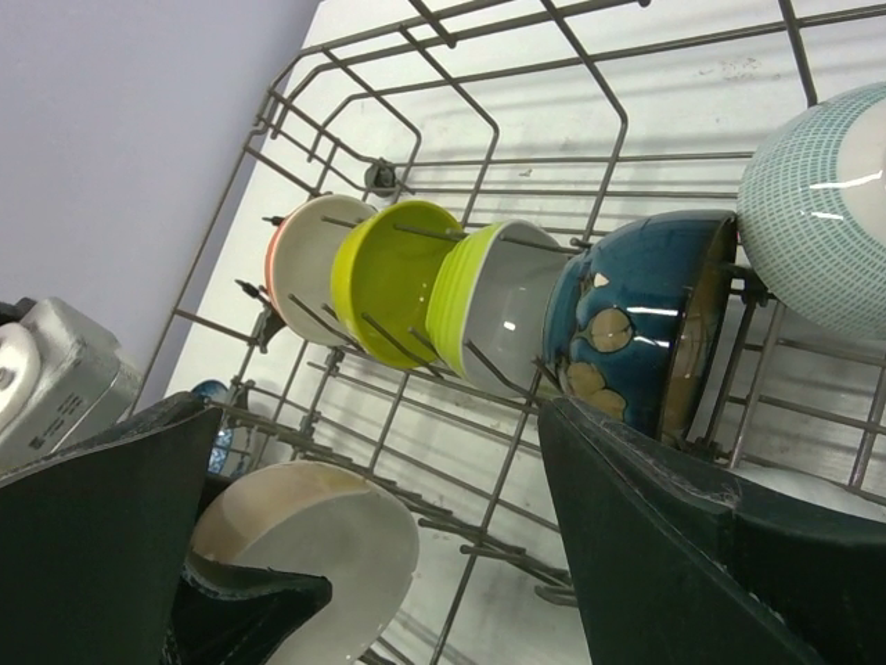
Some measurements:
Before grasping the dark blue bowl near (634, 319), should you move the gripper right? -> Yes.
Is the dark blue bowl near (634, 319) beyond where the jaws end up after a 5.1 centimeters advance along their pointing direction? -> Yes.
